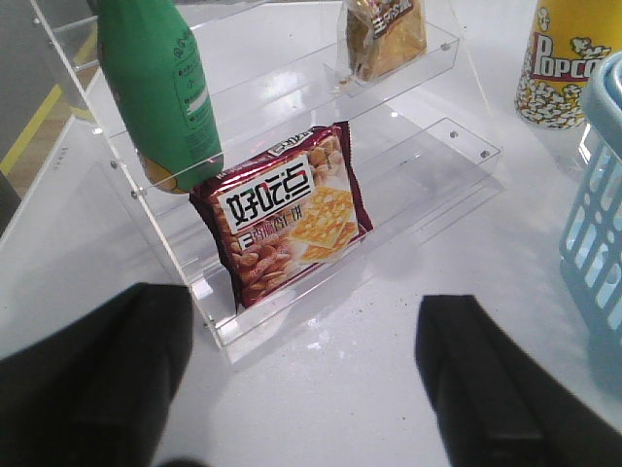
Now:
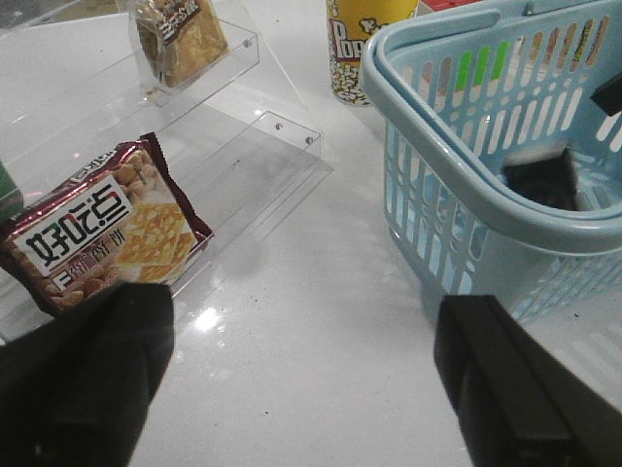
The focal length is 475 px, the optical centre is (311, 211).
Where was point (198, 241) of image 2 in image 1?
[359, 233]
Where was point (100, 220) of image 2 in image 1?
[287, 194]
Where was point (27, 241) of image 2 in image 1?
[227, 200]
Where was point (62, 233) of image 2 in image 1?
[255, 199]
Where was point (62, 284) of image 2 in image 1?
[244, 244]
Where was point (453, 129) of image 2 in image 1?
out of view
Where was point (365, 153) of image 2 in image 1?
[543, 179]
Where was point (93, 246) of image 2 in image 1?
[276, 216]
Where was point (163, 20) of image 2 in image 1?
[377, 15]
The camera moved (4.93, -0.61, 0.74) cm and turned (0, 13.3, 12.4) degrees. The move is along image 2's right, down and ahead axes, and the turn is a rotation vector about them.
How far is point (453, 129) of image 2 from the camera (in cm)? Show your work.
Same point in image 1: out of view, so can't triangulate
Depth by eye ≈ 46.1 cm
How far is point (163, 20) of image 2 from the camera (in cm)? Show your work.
Same point in image 1: (377, 15)
Lens distortion: small
Without the rotation = (377, 15) rotated by (0, -13.3, -12.4) degrees = (223, 16)
Disparity in x = 223 - 163 = 60 px
Pixels from centre = 223 - 311 = -88 px
Depth = (focal length × move right - pixels from centre × move ahead) / disparity = (475 × 4.93 - (-88) × 0.74) / 60 = (2341.75 - (-65.12)) / 60 = 2406.87 / 60 = 40.1 cm
